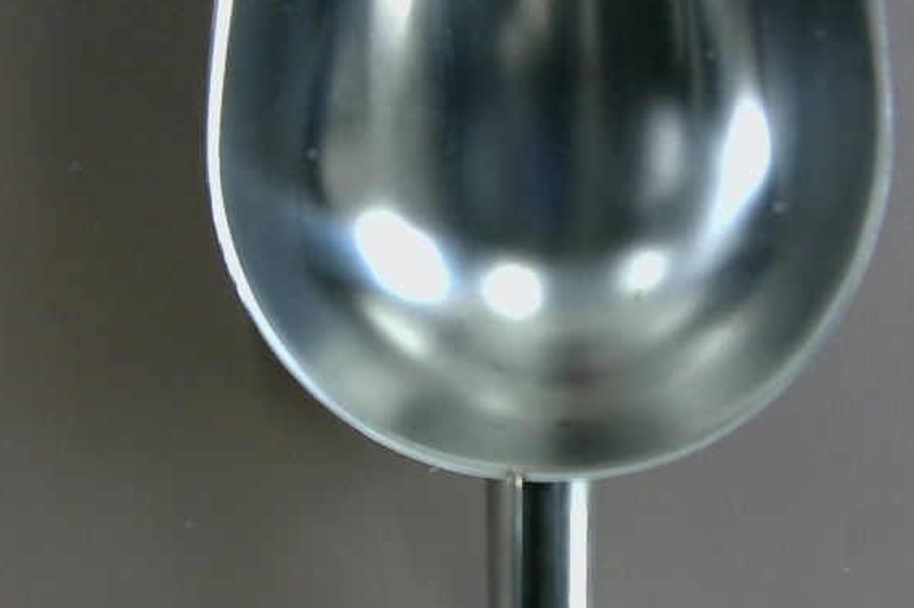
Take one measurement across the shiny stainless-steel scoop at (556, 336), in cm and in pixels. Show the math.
True span ~ 9.3 cm
Edge pixels: (265, 336), (824, 336)
Apparent span = 824 - 265 = 559 px
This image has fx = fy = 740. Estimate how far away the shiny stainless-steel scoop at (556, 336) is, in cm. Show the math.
Distance = focal length * true span / apparent span = 740 * 9.3 / 559 = 12.3 cm
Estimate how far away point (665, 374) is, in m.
0.129
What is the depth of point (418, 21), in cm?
13.2
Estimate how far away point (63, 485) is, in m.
0.166
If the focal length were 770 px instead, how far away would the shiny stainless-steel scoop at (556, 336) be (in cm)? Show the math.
Distance = focal length * true span / apparent span = 770 * 9.3 / 559 = 12.8 cm
